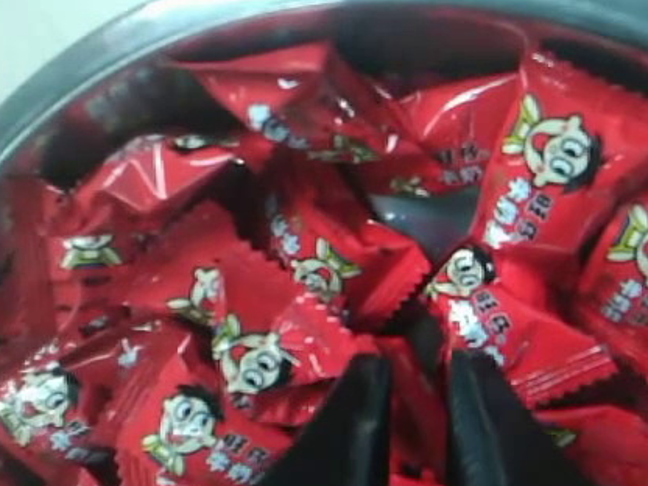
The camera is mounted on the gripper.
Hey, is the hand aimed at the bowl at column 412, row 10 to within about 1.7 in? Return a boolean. False
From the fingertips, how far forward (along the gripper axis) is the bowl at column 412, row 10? 2.0 cm.
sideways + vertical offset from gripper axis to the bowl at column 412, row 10 0.1 cm to the left, 5.8 cm up.
